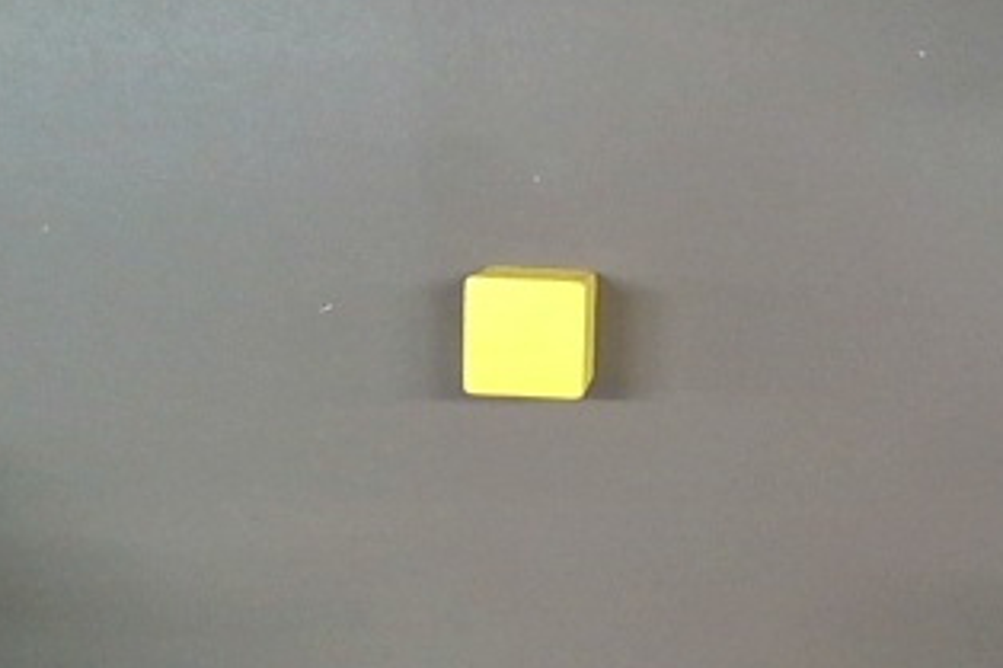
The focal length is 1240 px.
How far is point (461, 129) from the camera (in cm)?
54.3
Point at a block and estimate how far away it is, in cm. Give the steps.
Location: (528, 334)
Edges: (461, 334), (595, 334)
Apparent size = 595 - 461 = 134 px
Physical size ≈ 5.6 cm
Distance from the camera = focal length * physical size / apparent size = 1240 * 5.6 / 134 = 51.8 cm
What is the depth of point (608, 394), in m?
0.566
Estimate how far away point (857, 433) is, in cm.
56.7
